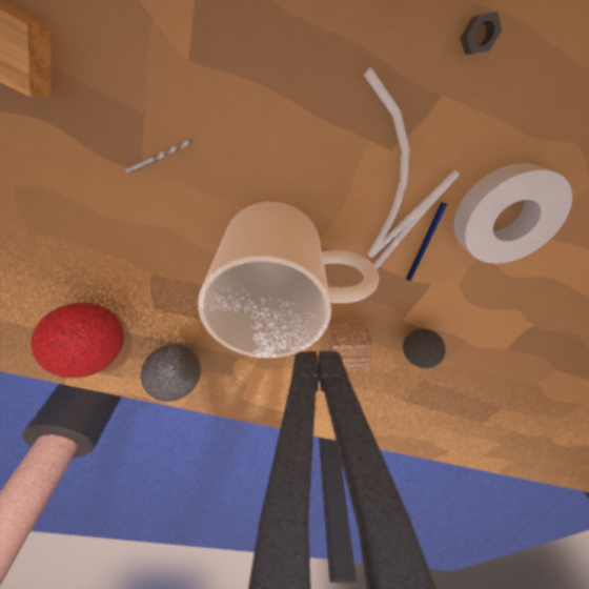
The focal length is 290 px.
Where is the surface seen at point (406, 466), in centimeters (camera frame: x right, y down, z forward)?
(84.4, 129.6, 217.2)

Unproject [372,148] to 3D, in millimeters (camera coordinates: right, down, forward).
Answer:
(54, -100, 197)

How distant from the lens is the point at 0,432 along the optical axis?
1828 mm

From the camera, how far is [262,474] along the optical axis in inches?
88.22

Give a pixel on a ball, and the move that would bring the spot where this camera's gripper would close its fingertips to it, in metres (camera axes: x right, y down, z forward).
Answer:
(424, 348), offset (0.111, 0.019, 0.130)

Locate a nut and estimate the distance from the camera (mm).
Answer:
(490,33), 158 mm

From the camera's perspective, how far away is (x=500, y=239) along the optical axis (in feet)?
0.726

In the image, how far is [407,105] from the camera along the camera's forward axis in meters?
0.182

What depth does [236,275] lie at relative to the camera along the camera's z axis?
24.6 cm

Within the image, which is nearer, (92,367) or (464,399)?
(92,367)

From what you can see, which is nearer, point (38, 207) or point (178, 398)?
point (38, 207)

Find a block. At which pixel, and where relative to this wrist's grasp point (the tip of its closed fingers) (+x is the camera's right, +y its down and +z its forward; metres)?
(351,342), offset (0.041, 0.012, 0.123)

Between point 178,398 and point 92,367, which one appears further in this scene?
point 178,398

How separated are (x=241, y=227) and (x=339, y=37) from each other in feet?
0.396

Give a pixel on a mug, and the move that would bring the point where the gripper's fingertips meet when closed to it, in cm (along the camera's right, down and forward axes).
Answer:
[272,291], offset (-3.0, -3.4, 11.5)

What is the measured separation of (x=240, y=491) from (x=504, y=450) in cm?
255.8

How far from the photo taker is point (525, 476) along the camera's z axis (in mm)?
528

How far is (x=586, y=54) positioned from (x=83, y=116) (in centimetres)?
30.7

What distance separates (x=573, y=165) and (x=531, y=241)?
0.184 ft

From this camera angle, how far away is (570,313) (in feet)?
0.950

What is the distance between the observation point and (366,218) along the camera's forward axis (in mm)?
227
